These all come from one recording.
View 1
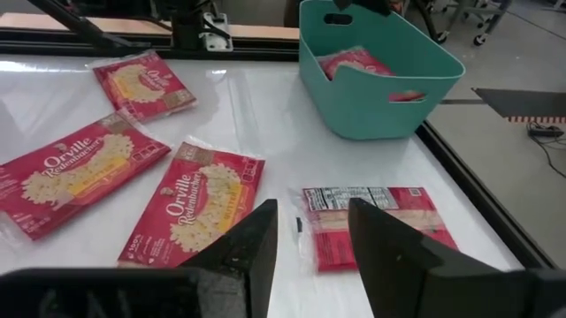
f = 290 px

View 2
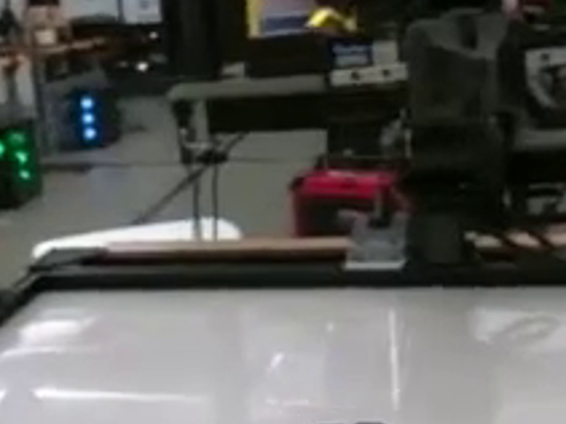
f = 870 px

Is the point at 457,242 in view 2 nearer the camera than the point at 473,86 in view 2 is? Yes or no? no
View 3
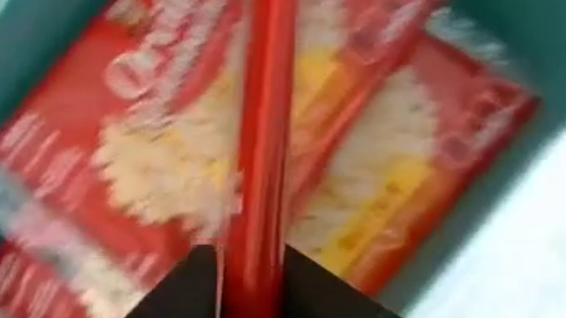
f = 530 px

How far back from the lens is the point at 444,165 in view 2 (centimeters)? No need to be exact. The distance from the camera to the point at 444,165 in view 2 is 72 centimetres.
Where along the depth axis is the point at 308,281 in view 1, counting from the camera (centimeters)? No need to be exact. Looking through the camera, the point at 308,281 in view 1 is about 27 centimetres away.
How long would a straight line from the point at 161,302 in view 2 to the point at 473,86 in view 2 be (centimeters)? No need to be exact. Going straight from the point at 161,302 in view 2 to the point at 473,86 in view 2 covers 34 centimetres.
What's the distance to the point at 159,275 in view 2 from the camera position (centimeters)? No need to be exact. Measured from the camera, the point at 159,275 in view 2 is 78 centimetres away.
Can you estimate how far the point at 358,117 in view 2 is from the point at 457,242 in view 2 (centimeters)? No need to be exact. The direct distance between the point at 457,242 in view 2 and the point at 358,117 in view 2 works out to 19 centimetres.
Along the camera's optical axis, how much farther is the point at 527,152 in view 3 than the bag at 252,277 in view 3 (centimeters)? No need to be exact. The point at 527,152 in view 3 is more remote from the camera than the bag at 252,277 in view 3 by 15 centimetres.
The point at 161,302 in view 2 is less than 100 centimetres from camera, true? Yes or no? yes
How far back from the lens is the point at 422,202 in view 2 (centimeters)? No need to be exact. Along the camera's viewing axis, the point at 422,202 in view 2 is 75 centimetres out.
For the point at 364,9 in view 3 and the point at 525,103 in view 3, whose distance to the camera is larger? Of the point at 364,9 in view 3 and the point at 525,103 in view 3, the camera is farther from the point at 525,103 in view 3.
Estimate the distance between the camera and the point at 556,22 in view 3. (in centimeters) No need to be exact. Along the camera's viewing axis, the point at 556,22 in view 3 is 23 centimetres out.
